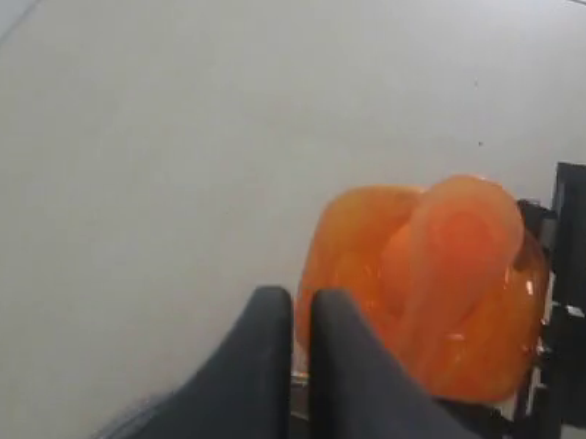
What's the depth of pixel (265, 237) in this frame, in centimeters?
roughly 49.9 centimeters
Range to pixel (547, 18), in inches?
roughly 24.9 inches
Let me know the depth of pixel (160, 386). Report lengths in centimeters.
roughly 44.4 centimeters
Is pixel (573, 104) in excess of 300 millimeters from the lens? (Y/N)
Y
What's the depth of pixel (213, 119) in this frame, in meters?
roughly 0.548 meters
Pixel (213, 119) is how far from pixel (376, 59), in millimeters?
roughly 149 millimeters
